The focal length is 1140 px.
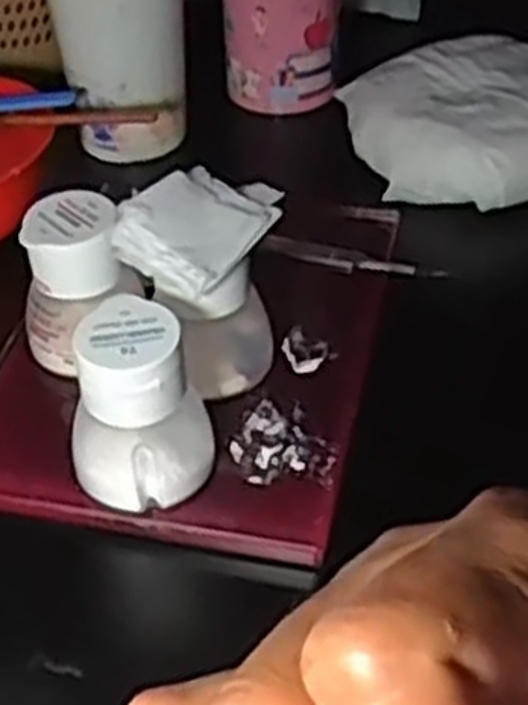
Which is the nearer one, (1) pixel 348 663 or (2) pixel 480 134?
(1) pixel 348 663

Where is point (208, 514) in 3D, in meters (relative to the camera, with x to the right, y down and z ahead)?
(-0.020, 0.056, 0.404)

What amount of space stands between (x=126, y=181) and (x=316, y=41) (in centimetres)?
12.4

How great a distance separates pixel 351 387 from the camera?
1.472 feet

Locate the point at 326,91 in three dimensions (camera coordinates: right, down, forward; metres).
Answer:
(0.034, -0.141, 0.612)

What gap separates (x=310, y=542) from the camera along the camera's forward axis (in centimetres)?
39.5

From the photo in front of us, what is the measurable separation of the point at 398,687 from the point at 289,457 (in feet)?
0.87

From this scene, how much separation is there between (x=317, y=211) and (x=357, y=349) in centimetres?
10.0

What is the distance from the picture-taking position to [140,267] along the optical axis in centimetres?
40.9

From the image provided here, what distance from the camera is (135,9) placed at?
52.6 cm

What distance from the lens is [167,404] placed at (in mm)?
383

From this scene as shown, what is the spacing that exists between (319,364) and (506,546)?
27.9 centimetres

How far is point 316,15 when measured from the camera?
58.0 centimetres

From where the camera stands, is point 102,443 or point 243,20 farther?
point 243,20

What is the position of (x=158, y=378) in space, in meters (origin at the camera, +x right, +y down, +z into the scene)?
(-0.035, 0.008, 0.375)

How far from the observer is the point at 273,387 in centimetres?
44.6

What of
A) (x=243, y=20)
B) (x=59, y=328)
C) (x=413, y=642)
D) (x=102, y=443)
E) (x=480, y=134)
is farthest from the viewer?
(x=243, y=20)

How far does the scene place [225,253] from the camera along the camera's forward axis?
39.8 cm

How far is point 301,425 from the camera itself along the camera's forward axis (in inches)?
17.04

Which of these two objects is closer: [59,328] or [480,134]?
[59,328]

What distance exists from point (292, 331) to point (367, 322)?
3.2cm

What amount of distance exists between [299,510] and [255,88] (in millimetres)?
288

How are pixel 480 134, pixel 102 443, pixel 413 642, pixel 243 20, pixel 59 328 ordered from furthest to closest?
pixel 243 20 > pixel 480 134 > pixel 59 328 > pixel 102 443 > pixel 413 642
